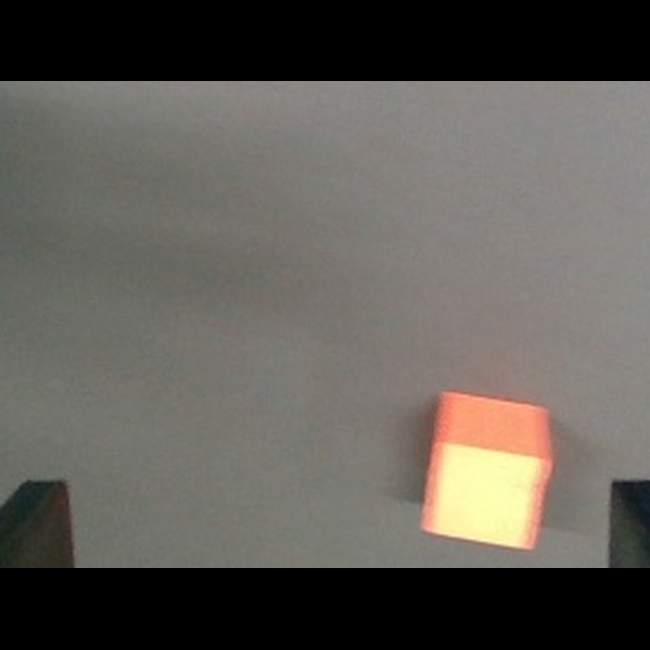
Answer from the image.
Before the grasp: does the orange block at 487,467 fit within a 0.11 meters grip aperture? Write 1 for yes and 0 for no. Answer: 1
